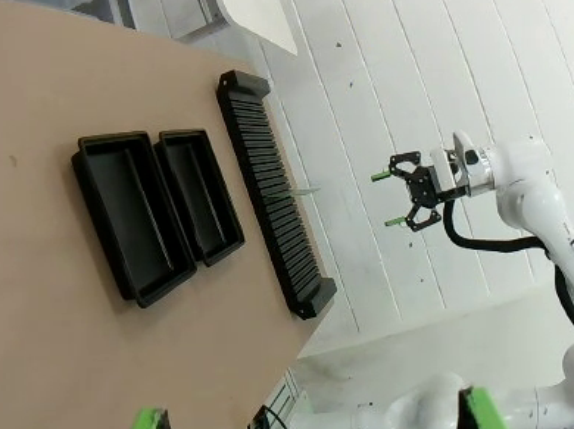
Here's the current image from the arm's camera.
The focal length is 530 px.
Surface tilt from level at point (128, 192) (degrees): 2 deg
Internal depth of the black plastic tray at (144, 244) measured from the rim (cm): 3 cm
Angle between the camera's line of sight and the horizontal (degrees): 19 deg
